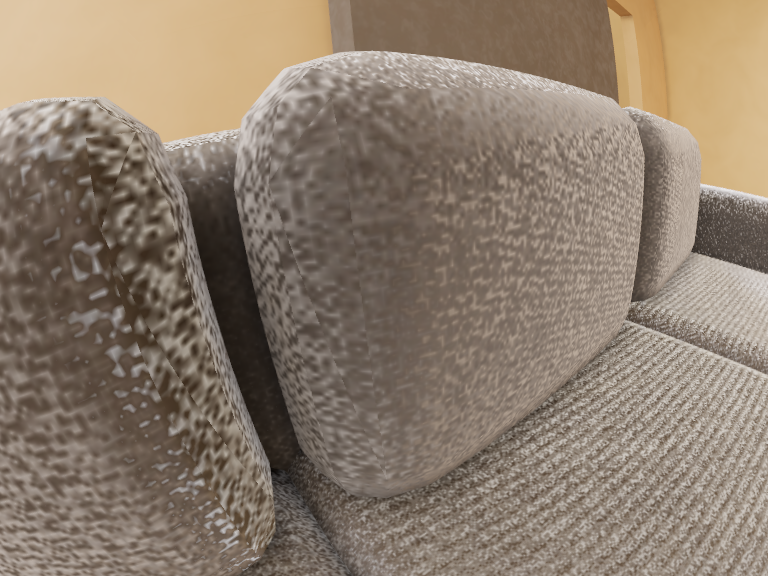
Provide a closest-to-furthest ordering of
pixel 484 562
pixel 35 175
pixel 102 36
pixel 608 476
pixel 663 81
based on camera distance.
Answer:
pixel 35 175
pixel 484 562
pixel 608 476
pixel 102 36
pixel 663 81

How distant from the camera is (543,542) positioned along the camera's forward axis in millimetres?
270

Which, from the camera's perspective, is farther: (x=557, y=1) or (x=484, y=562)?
(x=557, y=1)

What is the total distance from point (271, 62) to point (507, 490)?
0.899 metres

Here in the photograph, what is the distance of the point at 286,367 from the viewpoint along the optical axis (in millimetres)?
312

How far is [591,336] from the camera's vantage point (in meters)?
0.473

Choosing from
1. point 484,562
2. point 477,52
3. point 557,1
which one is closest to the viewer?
point 484,562

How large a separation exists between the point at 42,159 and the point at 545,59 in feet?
4.248

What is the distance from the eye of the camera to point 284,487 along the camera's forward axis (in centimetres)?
40.0

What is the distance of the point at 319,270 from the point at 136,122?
175 millimetres

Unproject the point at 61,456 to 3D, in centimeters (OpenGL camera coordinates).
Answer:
(-19.5, -10.2, -14.1)

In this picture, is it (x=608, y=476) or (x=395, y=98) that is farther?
(x=608, y=476)

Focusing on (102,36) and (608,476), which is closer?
(608,476)

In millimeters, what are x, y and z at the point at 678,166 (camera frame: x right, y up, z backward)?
(675, 279, -608)

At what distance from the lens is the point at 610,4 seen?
149.4 cm

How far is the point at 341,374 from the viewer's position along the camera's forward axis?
0.280 metres

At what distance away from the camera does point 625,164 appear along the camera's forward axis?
1.359 feet

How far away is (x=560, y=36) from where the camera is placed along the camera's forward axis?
972 mm

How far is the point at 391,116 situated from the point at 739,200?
1414 mm

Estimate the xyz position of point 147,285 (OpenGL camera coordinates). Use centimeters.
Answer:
(-13.8, 0.1, -18.2)

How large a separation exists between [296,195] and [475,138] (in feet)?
0.459

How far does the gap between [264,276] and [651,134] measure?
76.8 cm

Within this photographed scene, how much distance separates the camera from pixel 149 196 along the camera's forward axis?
0.182 meters
